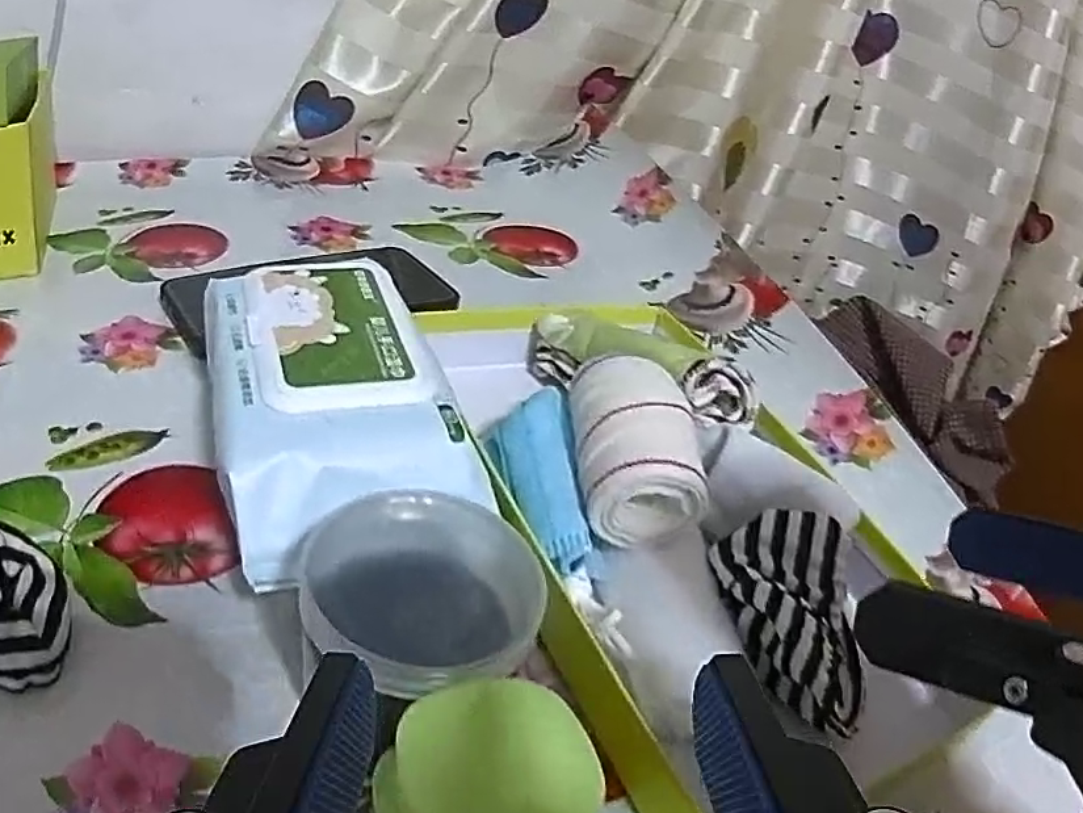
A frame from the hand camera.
Sweeping your eyes across the image from left to right, which do you reach first, the white roll or the wipes pack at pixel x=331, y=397?
a. the white roll
b. the wipes pack
Answer: b
If you stood facing the lens, would the wipes pack be on your right compared to the white roll?
a. yes
b. no
Answer: a
